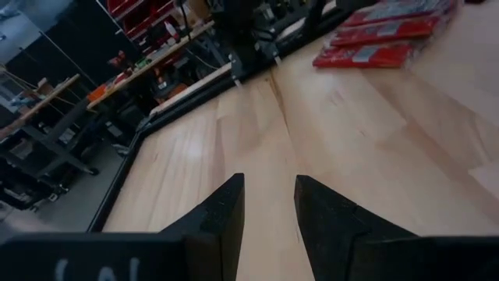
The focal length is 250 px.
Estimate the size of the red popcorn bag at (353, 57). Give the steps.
Real size ≈ 16.1 cm
Opposite edges: (313, 61), (418, 52)
Size in pixels = sqrt((418 - 313)^2 + (61 - 52)^2) = 105 px
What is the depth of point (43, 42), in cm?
334.9
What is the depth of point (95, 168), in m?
3.23
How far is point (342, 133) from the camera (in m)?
0.31
